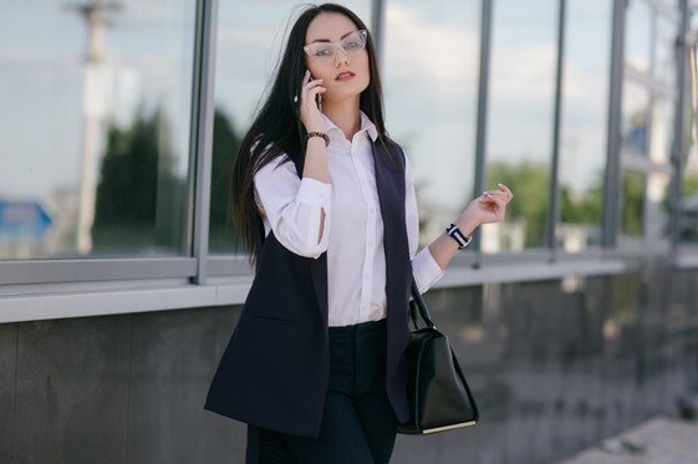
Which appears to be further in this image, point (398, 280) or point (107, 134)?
point (107, 134)

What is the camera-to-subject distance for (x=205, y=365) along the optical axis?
3849 millimetres

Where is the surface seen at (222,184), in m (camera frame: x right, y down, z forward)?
(-0.47, -0.18, 4.09)

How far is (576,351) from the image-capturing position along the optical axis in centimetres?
711

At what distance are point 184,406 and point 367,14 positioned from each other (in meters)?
2.16

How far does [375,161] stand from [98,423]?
1.25 metres

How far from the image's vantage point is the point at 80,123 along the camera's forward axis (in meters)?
3.62

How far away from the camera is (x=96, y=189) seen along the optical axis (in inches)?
144

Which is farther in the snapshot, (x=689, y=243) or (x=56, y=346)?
(x=689, y=243)

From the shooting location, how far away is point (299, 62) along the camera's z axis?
2749 mm

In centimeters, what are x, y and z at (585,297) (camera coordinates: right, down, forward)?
(157, 44, 726)

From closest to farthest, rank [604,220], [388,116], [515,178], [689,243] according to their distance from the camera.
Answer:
1. [388,116]
2. [515,178]
3. [604,220]
4. [689,243]

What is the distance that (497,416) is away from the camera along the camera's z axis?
6.02 metres

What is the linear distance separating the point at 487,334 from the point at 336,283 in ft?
10.9

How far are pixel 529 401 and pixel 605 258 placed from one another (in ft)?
5.62

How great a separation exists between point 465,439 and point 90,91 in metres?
2.96

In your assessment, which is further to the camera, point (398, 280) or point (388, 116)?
point (388, 116)

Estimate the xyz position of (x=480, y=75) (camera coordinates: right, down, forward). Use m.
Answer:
(0.73, -0.87, 6.11)

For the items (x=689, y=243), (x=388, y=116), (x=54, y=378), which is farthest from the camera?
(x=689, y=243)

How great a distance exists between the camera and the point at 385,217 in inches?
108

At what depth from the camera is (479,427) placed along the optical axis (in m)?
5.85

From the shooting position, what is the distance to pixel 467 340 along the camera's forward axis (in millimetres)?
5690

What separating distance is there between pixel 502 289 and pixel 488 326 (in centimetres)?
29
